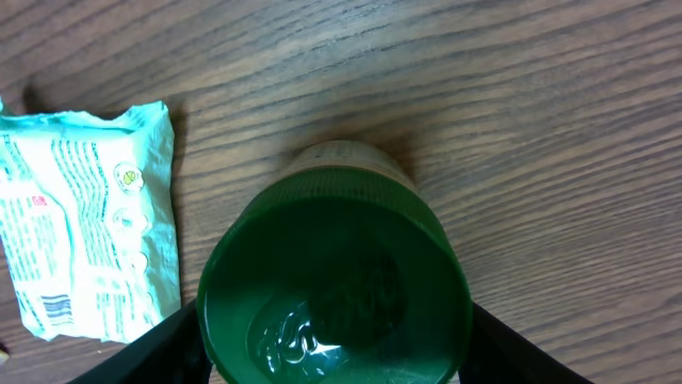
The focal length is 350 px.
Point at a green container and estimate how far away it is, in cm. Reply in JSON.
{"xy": [335, 300], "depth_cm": 7.6}
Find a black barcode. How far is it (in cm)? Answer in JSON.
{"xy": [58, 303], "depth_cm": 16.1}
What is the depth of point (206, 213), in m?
0.166
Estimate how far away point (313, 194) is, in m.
0.070
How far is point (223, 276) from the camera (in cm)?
7.4
